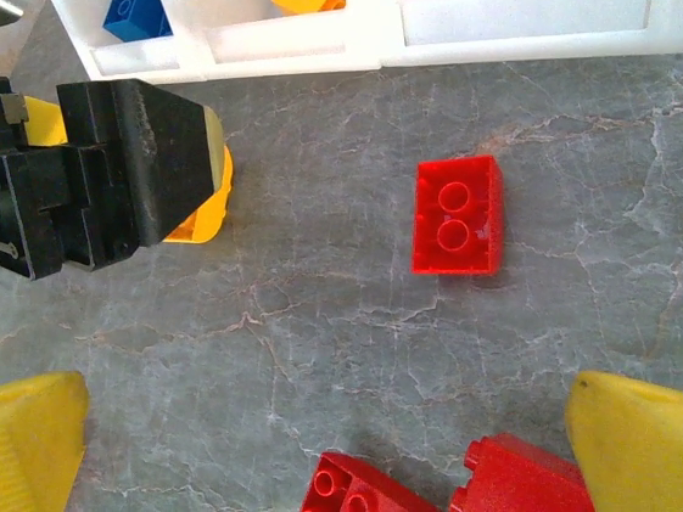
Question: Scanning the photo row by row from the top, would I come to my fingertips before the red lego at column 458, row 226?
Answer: no

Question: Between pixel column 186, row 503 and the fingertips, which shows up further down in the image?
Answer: pixel column 186, row 503

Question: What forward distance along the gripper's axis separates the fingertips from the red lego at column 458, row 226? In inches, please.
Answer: approx. 3.9 in

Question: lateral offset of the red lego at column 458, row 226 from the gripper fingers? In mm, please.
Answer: 52 mm to the right

